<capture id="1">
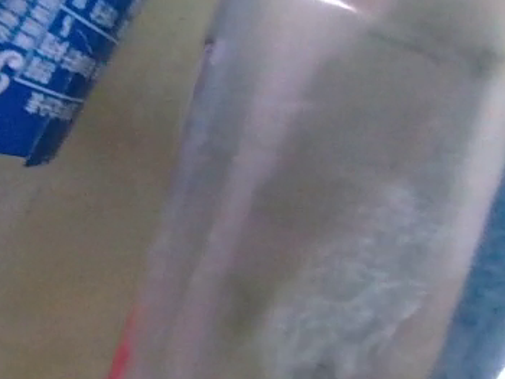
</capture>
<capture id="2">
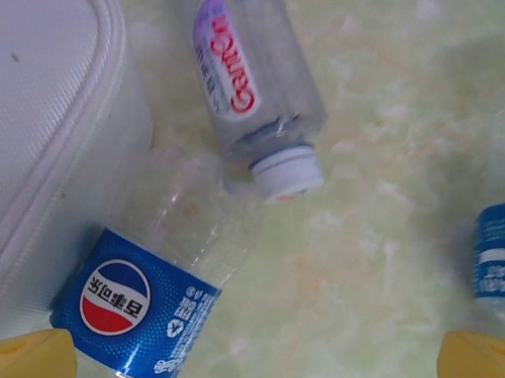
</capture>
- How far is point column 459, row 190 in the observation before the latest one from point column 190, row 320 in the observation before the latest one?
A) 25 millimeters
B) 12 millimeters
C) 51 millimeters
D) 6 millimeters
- C
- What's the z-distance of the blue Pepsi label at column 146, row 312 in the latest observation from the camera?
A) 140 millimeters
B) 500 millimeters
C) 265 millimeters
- A
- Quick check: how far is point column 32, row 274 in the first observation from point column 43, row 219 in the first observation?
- 9 millimeters
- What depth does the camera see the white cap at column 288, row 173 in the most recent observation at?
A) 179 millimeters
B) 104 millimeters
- A
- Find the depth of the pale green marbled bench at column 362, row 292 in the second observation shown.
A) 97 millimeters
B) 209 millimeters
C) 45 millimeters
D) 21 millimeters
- B
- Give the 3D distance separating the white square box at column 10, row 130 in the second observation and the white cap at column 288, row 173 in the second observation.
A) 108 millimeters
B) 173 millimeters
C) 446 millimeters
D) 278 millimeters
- A
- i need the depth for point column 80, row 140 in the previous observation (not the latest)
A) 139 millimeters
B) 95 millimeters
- B
